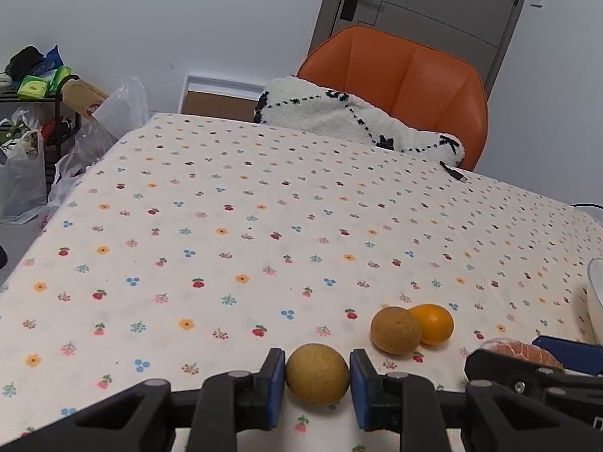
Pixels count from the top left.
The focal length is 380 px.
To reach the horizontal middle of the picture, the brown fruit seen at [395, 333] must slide left.
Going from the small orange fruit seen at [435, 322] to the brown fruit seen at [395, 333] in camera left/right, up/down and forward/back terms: 26 mm left, 3 mm down and 15 mm back.
